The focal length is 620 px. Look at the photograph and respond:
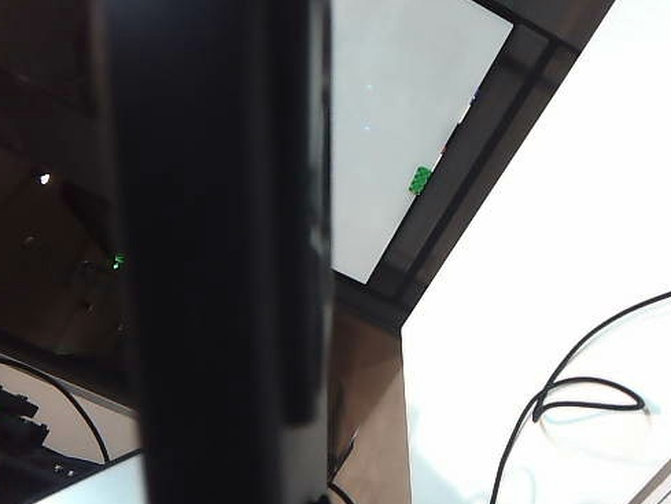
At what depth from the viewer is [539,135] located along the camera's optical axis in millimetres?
720

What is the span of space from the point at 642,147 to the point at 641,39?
15.7 cm

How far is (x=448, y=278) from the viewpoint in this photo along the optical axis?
0.779 meters

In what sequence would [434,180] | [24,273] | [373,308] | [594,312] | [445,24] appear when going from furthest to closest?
[24,273]
[373,308]
[434,180]
[445,24]
[594,312]

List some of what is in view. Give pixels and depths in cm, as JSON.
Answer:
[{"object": "phone", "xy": [216, 228], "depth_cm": 5.7}, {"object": "table", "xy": [571, 398], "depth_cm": 41.5}]

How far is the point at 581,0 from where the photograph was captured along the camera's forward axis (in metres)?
2.509

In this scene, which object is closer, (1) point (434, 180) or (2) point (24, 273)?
(1) point (434, 180)

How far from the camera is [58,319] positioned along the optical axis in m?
3.511

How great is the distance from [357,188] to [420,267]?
47.5 centimetres

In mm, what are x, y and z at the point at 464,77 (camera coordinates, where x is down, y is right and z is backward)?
(-714, 530, -2593)

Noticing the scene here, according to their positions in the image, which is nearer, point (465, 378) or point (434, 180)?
point (465, 378)

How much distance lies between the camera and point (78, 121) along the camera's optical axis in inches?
120.04

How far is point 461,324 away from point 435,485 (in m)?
0.181

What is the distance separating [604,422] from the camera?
37.3 cm

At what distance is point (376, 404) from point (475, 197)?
117.5cm

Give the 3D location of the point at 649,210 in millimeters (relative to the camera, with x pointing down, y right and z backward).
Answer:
(-29, 220, -437)

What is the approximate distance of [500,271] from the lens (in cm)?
63.4

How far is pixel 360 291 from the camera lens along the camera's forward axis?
9.737ft
